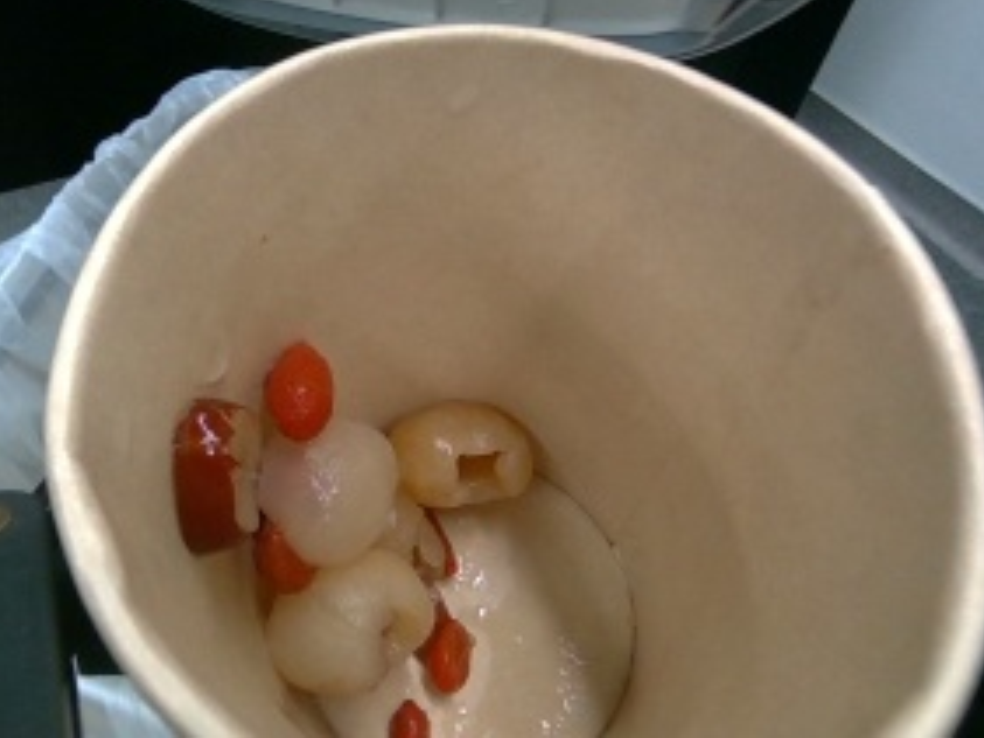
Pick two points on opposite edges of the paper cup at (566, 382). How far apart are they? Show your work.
Actual size: about 8.0 cm
Endpoints: (54, 382), (978, 382)
Apparent size = 978 - 54 = 924 px
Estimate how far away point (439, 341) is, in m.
0.15
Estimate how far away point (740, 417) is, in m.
0.10
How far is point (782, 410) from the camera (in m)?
0.09
